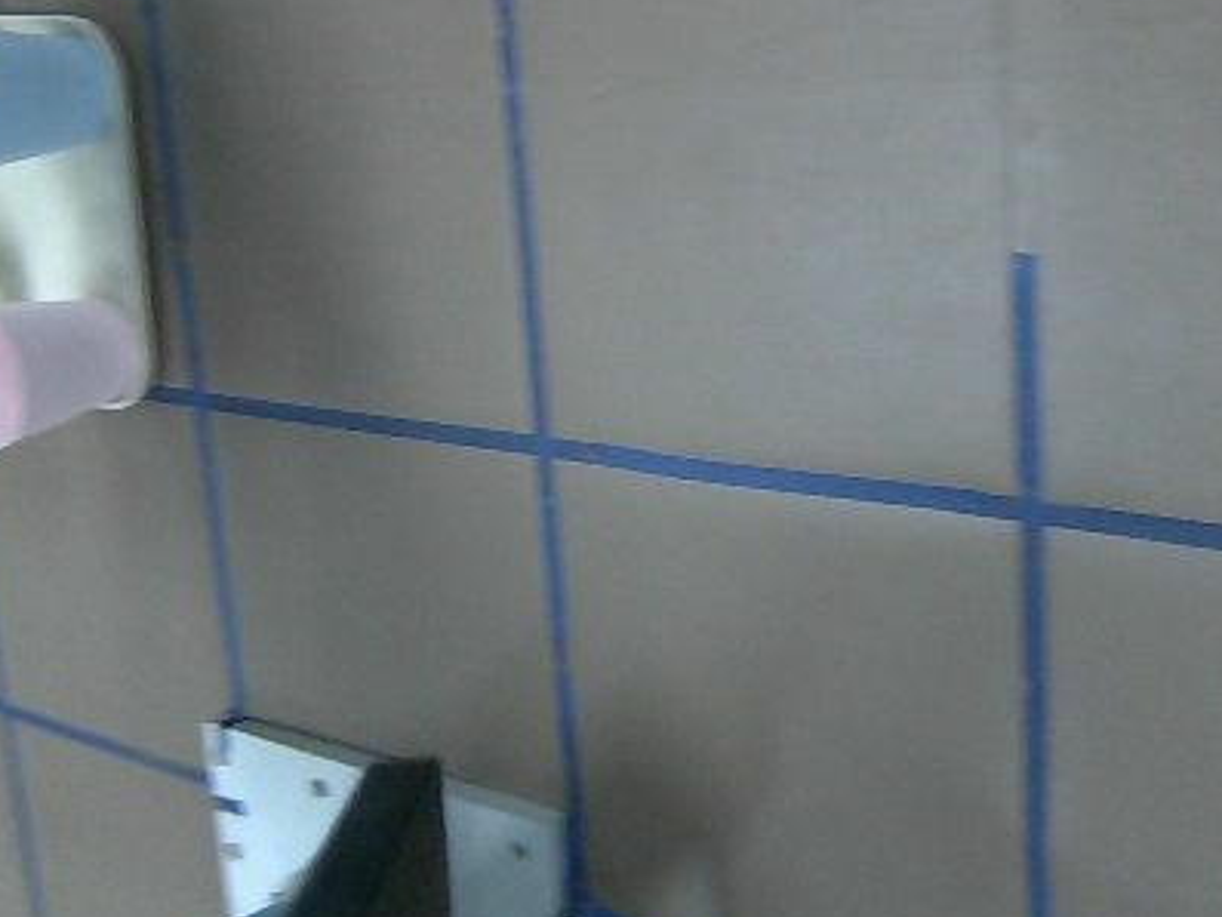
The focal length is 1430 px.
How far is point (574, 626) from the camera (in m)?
0.69
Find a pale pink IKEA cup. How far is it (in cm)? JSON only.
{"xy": [26, 364], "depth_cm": 74.0}
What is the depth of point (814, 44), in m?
0.57
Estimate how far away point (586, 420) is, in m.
0.66
